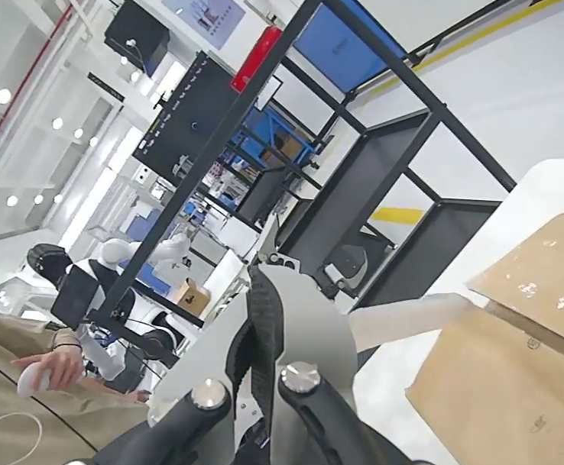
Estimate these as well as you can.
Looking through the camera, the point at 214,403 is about 7.6 cm away.
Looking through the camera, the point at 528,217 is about 60.7 cm away.
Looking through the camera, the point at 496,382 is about 29.5 cm away.
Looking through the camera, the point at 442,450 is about 48.0 cm away.
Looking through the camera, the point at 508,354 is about 29.7 cm away.
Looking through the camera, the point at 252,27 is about 373.9 cm away.
